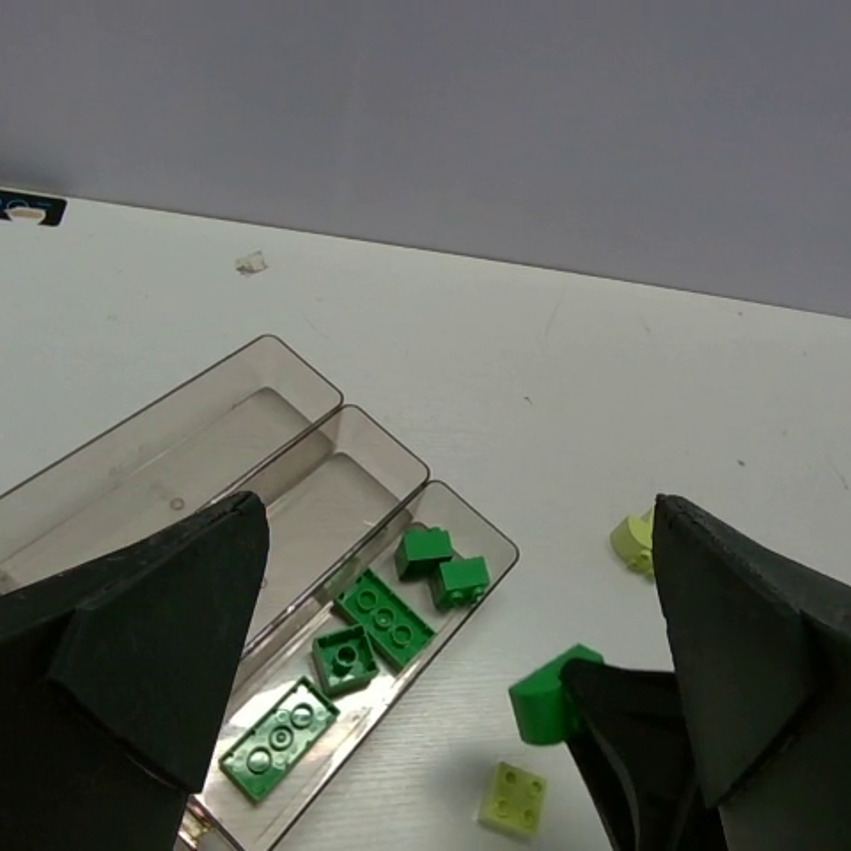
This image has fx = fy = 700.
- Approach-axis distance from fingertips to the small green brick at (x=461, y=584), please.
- ~129 millimeters.
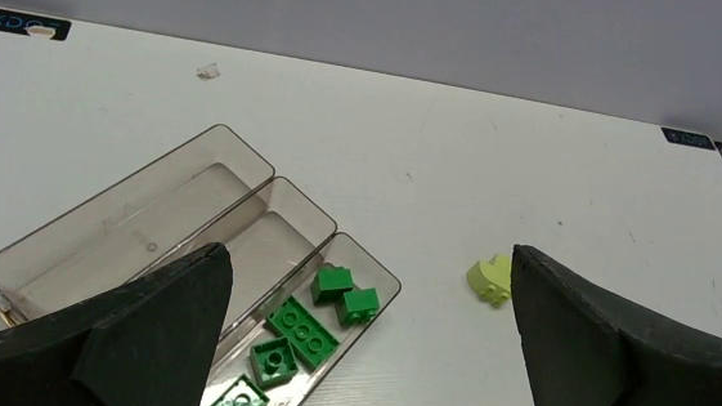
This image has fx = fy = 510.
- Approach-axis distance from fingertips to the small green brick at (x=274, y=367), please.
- ~73 millimeters.
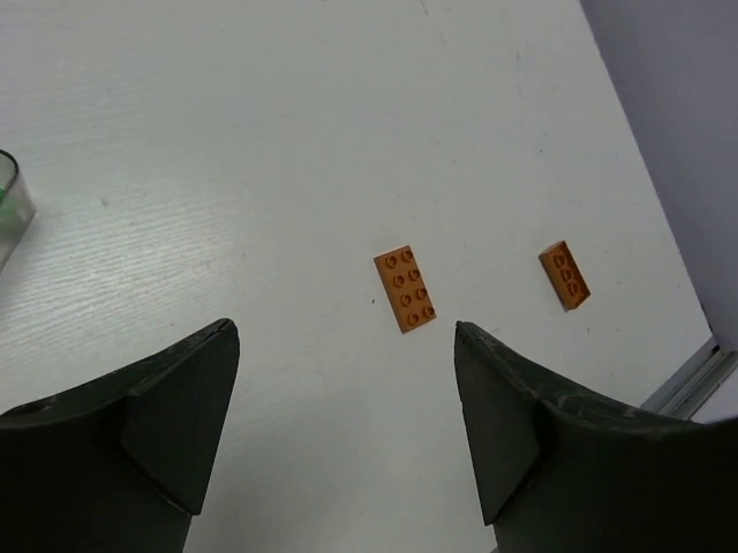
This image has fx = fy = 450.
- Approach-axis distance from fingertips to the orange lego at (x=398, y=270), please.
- ~153 millimeters.
